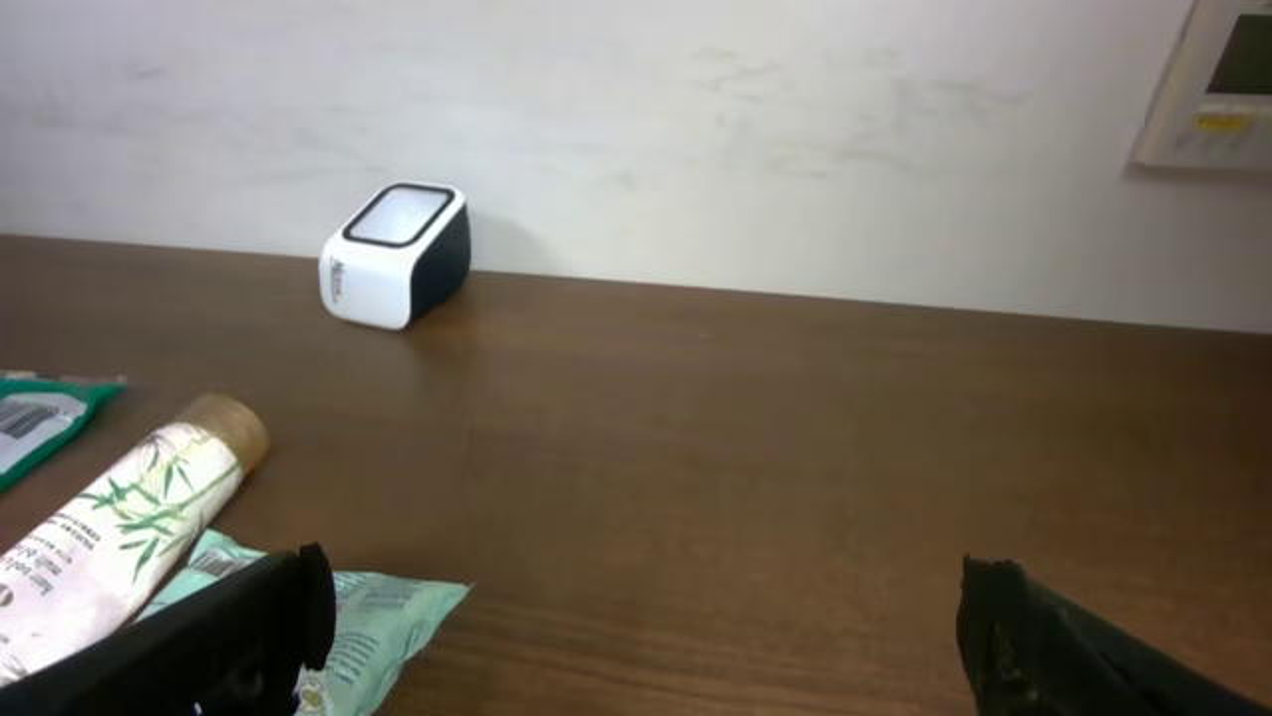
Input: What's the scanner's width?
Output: 12.5 centimetres
